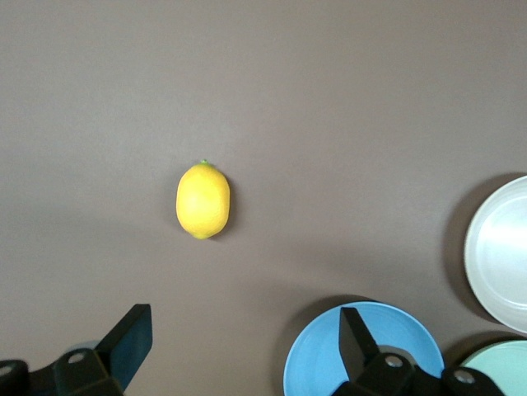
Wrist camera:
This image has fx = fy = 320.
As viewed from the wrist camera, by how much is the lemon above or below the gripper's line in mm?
up: 56 millimetres

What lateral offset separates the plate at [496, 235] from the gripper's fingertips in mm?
right: 299 millimetres

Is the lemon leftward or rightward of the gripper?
left

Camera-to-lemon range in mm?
approx. 350 millimetres

